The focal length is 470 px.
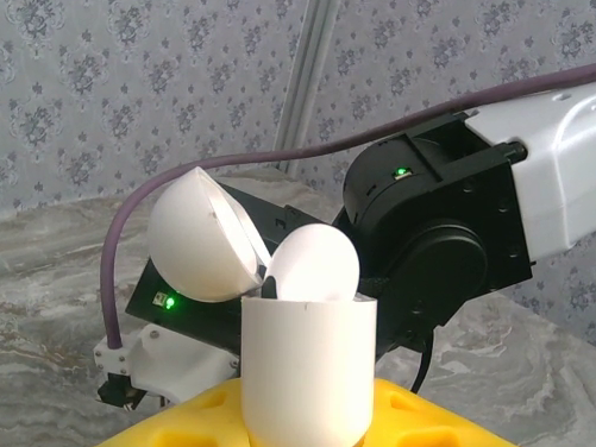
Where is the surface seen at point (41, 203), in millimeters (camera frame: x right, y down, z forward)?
(-329, -25, 590)

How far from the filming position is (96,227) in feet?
1.895

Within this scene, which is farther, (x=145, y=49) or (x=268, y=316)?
(x=145, y=49)

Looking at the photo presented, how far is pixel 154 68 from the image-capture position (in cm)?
67.2

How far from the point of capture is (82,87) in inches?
23.99

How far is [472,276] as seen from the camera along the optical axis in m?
0.179

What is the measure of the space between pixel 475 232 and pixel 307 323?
0.130 meters

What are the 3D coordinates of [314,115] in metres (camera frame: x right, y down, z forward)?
(0.031, -0.198, 0.866)

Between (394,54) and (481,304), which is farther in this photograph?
(394,54)

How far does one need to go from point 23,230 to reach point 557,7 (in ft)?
2.338

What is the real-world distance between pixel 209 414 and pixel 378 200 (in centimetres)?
11.9

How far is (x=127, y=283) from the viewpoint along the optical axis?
1.641 feet

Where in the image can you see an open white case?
[305,367]

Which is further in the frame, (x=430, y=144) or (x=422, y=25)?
(x=422, y=25)

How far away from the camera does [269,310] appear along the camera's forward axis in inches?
2.59

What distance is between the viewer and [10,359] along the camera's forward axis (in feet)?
1.231

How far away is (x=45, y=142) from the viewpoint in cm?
60.6

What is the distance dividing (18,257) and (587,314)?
2.529ft
